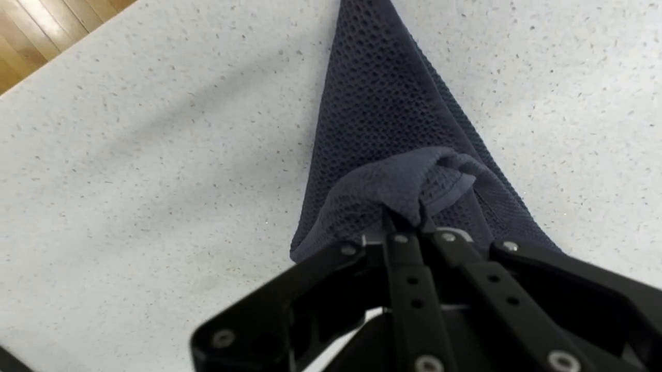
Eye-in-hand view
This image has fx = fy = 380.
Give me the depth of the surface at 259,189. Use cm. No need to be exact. About 30 centimetres.
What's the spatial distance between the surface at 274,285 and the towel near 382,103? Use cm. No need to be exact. About 17 centimetres.
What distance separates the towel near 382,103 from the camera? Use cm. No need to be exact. About 25 centimetres.
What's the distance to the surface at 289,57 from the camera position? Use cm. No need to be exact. About 25 centimetres.
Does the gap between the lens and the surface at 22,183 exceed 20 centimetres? Yes.
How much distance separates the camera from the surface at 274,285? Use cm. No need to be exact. About 10 centimetres.
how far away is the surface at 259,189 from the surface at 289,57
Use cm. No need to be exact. About 11 centimetres.
